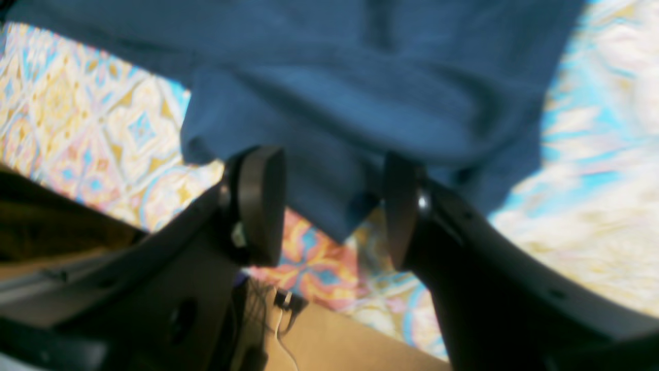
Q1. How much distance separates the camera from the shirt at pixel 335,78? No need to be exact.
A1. About 0.18 metres

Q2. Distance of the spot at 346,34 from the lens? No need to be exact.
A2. About 0.20 metres

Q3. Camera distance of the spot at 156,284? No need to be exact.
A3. About 0.06 metres

